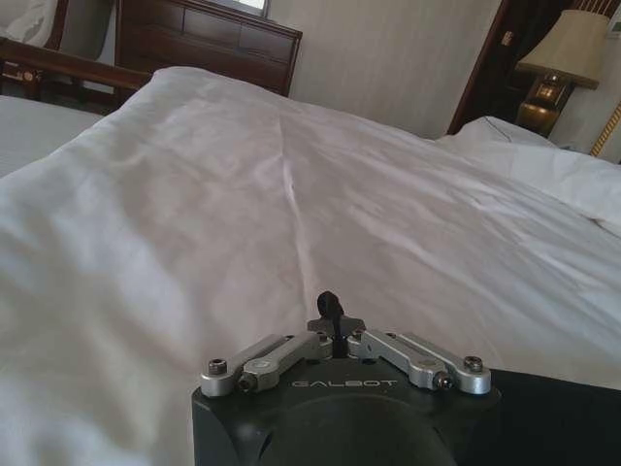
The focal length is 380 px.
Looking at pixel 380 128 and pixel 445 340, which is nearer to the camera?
pixel 445 340

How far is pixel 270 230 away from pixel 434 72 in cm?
341.6

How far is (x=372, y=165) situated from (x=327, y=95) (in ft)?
8.841

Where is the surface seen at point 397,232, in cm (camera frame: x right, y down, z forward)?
(10.3, -0.7, 47.0)

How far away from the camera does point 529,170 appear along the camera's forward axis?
1.060 metres

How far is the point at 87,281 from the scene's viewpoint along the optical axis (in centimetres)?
26.4

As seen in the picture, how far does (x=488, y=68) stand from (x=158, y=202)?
3.510 metres

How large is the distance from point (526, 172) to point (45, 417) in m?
1.184

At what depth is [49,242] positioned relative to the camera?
0.935 ft

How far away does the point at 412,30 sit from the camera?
3.105 metres

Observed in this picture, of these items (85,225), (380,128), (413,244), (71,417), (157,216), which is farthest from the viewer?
(380,128)

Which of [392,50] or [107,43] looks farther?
[392,50]

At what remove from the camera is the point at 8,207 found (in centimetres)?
30.4

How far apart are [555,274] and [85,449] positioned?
548 mm

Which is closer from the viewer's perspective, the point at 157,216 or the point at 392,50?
the point at 157,216

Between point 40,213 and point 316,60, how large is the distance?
3139 millimetres

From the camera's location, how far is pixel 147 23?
7.846 feet

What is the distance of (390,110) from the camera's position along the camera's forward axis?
3375mm

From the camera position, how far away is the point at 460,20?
3122mm

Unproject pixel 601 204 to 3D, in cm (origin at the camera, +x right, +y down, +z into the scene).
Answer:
(64.6, -7.6, 85.3)

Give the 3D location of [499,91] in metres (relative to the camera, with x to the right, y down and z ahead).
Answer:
(1.569, -1.236, 3.210)

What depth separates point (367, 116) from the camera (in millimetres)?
3368

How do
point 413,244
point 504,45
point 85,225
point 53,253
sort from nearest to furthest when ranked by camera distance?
point 53,253 < point 85,225 < point 413,244 < point 504,45
